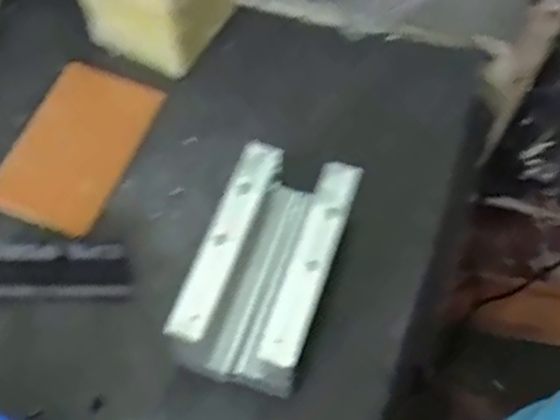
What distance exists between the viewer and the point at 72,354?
0.570m

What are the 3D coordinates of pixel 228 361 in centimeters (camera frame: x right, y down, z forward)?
(-4.0, 11.8, 54.7)

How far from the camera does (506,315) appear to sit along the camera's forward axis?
53.61 inches

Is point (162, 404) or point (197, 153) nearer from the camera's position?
point (162, 404)

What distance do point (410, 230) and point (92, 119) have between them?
0.314 metres

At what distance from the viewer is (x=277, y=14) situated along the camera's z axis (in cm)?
78.5

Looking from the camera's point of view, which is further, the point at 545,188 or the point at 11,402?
the point at 545,188

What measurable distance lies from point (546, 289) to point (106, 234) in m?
0.872

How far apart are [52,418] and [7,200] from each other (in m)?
0.207

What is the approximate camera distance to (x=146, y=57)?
71.7 cm

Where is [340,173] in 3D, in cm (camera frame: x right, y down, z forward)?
(4.8, -2.9, 57.2)

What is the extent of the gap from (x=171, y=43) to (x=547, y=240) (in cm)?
85.3

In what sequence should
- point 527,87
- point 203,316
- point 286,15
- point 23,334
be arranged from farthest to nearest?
point 527,87, point 286,15, point 23,334, point 203,316

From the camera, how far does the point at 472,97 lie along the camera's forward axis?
730 mm

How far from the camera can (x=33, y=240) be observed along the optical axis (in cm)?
61.6

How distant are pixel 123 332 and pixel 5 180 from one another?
18.7 centimetres

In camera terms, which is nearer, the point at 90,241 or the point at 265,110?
the point at 90,241

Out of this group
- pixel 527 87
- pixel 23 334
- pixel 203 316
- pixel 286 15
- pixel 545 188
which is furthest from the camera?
pixel 545 188

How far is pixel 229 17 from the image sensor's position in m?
0.786

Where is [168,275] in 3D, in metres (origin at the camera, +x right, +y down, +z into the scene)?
(-0.095, 0.056, 0.606)

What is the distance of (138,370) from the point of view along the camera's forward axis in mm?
568

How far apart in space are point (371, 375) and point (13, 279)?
1.026 feet

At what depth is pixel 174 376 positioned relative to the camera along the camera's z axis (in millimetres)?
566
